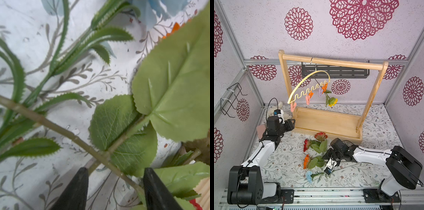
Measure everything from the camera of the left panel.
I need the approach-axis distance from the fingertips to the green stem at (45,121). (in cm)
1.4
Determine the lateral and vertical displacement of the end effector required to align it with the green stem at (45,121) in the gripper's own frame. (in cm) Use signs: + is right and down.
[-5.1, -3.6]
